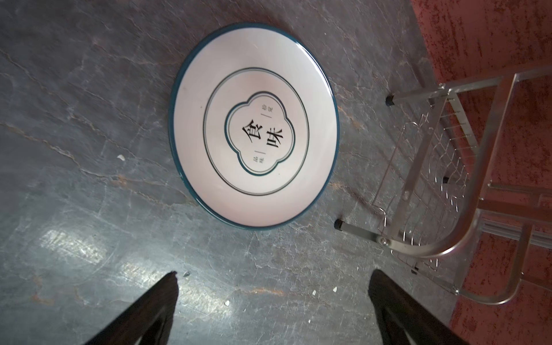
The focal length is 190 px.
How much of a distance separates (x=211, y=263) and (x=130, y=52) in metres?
0.208

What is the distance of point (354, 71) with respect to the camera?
30.3 centimetres

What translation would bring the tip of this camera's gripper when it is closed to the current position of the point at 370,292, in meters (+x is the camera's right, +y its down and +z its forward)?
(0.047, 0.006, 0.000)

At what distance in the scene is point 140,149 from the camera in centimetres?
17.7

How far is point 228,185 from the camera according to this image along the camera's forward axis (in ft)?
0.666

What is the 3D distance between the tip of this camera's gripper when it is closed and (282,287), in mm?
207

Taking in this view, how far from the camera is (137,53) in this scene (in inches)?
6.68

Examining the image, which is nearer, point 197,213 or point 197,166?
point 197,166

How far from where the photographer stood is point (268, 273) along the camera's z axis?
26.0 cm

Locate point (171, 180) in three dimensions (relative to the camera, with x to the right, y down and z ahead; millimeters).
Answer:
(-102, 9, 192)

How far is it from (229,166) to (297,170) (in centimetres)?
8.8

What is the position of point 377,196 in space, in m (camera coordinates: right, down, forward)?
(0.196, 0.045, 0.367)

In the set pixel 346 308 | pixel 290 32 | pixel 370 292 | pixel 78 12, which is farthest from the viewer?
pixel 346 308

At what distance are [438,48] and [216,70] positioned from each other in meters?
0.495

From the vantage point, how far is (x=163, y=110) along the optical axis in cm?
18.3

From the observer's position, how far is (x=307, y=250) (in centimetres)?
29.1

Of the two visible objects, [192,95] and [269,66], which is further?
[269,66]

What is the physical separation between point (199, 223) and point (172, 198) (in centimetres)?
3.8

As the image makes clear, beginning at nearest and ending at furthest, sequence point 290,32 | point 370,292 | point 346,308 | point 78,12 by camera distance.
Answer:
point 370,292 → point 78,12 → point 290,32 → point 346,308

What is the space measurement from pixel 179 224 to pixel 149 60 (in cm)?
14.8

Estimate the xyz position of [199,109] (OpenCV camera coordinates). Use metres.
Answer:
(-0.069, -0.053, 0.179)

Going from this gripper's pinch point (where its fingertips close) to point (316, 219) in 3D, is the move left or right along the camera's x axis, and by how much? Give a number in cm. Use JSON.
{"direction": "right", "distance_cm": 6.5}

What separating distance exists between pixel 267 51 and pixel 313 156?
126 mm

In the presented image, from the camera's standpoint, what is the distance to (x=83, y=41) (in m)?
0.152

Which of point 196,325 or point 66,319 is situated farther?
point 196,325

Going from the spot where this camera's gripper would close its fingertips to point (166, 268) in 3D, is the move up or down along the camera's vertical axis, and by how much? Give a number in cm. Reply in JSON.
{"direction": "down", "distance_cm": 4.3}

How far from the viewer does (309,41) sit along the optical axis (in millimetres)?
257
